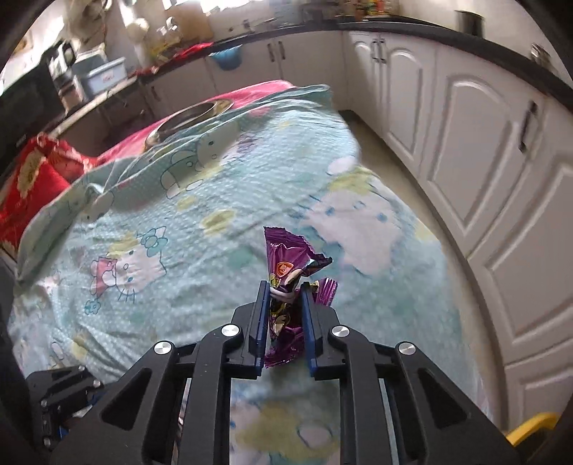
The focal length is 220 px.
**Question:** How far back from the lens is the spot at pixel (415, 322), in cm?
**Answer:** 10.8 cm

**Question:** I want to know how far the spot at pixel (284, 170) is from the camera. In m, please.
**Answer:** 0.211 m

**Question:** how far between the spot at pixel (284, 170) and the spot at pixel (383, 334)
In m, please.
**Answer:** 0.169 m

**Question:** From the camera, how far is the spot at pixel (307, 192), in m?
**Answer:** 0.185 m

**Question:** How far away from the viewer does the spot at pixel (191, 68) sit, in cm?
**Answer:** 94.9 cm

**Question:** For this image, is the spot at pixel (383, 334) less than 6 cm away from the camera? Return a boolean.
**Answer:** false

